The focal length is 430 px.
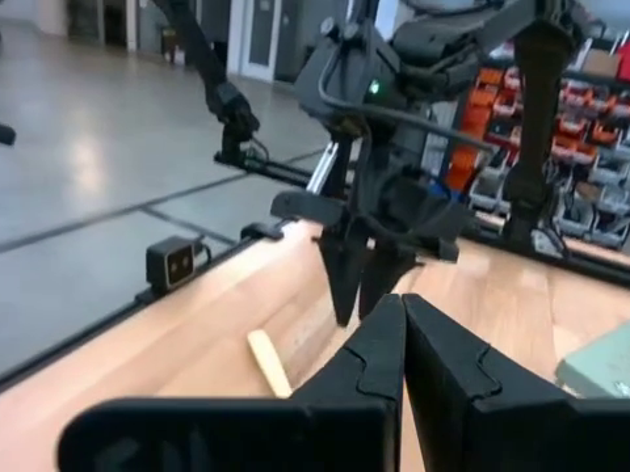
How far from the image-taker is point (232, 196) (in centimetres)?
309.2

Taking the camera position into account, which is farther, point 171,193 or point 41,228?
point 171,193

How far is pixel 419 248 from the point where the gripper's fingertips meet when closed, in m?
0.264

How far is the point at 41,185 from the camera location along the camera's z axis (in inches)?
108.09

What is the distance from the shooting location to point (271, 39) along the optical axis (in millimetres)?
5331

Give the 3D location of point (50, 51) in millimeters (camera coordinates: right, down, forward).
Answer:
(-3362, -2361, 5748)

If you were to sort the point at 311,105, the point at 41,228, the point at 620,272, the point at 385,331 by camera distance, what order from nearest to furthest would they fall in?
1. the point at 385,331
2. the point at 311,105
3. the point at 620,272
4. the point at 41,228

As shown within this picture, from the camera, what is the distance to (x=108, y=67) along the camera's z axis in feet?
18.797

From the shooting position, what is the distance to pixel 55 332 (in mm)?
1598

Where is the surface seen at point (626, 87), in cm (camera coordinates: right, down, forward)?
(147.6, -70.7, 185.1)

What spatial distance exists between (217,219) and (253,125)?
71.67 inches

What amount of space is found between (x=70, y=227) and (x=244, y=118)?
1809mm

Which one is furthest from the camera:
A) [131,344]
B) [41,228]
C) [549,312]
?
[41,228]

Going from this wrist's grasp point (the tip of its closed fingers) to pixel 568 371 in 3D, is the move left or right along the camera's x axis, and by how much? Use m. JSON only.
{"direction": "right", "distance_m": 0.112}

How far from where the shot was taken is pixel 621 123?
188.6 centimetres

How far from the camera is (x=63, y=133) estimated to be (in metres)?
3.757

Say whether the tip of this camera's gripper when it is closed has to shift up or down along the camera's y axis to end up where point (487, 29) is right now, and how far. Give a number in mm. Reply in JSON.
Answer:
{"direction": "up", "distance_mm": 203}

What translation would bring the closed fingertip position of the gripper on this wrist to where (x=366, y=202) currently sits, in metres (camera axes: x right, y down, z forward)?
(0.021, -0.046, 0.231)

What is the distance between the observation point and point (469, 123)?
253.8cm

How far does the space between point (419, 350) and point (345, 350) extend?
1.6cm

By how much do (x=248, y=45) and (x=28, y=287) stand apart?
14.748ft

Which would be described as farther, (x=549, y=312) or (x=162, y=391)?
(x=549, y=312)

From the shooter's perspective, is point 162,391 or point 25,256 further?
point 25,256

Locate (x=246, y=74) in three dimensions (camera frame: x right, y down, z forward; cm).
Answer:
(-87.9, -211.0, 562.5)

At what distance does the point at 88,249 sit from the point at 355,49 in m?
2.161

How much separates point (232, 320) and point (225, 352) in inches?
1.97

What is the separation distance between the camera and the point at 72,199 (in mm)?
2623
